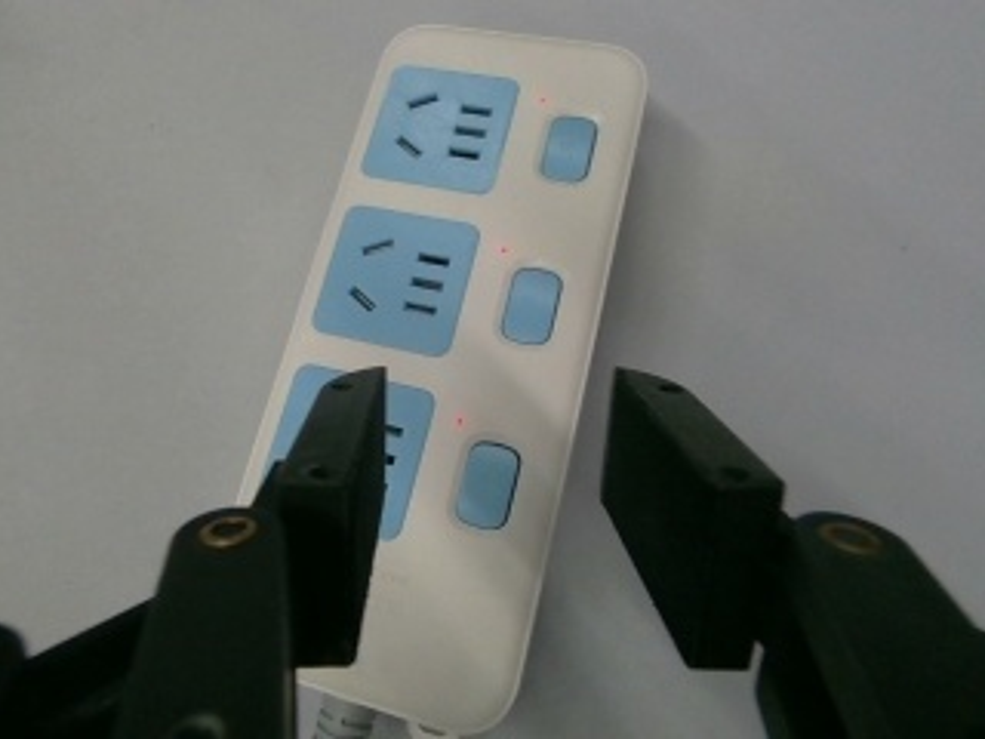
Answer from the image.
Can the hand, opened 1 inch, get around the switch seen at x=490, y=469? Reply YES or NO.
Answer:
YES
